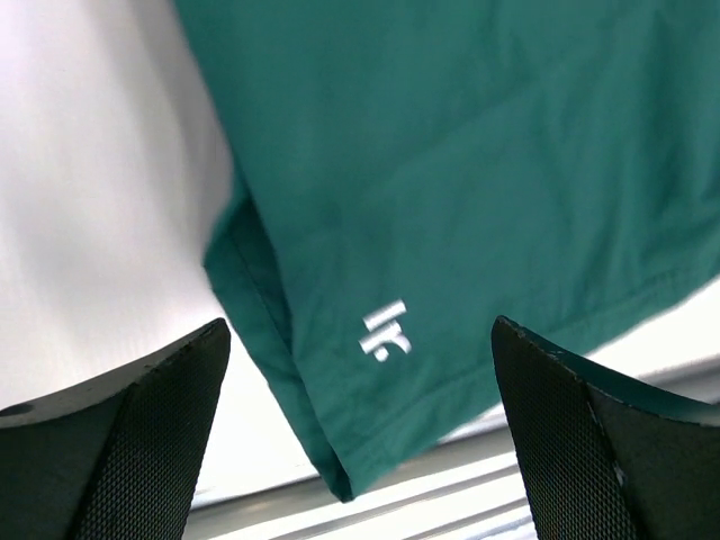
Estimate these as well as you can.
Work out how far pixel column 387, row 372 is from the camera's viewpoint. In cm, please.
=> 22.0
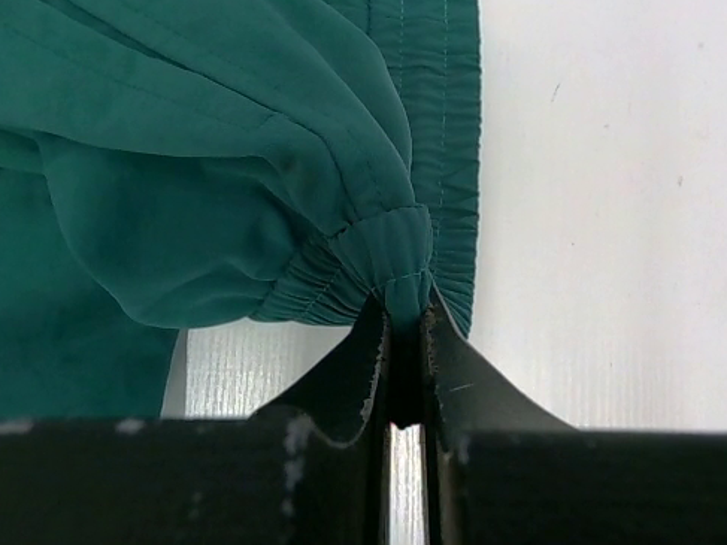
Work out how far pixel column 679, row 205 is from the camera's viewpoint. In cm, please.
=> 32.3
